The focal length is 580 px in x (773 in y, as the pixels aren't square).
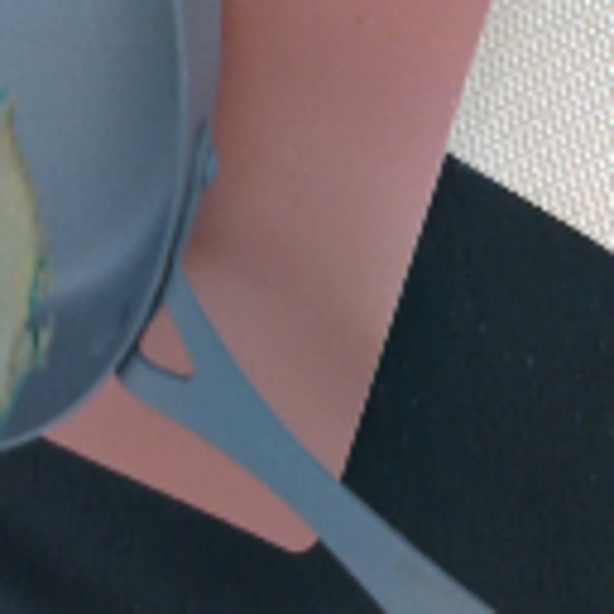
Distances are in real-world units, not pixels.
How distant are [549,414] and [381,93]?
0.12 metres

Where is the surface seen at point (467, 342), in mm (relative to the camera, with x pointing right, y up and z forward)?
(54, -8, 197)

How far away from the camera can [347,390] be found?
0.533ft

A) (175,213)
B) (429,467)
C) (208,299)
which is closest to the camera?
(175,213)

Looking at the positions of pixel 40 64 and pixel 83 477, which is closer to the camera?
pixel 40 64

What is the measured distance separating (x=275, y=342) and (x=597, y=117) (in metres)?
0.12

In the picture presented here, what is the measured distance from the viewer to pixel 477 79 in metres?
0.18

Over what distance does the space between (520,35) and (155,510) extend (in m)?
0.16

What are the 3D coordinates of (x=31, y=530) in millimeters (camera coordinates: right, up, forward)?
(-92, -54, 197)

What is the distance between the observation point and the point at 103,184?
0.14m

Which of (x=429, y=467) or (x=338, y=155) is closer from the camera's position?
(x=338, y=155)

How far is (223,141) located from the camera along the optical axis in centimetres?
14.1

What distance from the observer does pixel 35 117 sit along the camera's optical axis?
0.14 metres

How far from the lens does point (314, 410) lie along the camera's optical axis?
0.16 metres

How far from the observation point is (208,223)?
0.15 meters

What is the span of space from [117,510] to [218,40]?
12.7cm

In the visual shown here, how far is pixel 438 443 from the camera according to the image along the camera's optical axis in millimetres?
207

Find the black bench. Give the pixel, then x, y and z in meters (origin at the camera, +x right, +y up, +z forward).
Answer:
(482,410), at (0.061, -0.025, 0.205)

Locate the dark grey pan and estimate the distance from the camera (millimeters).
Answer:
(83, 218), 146 millimeters
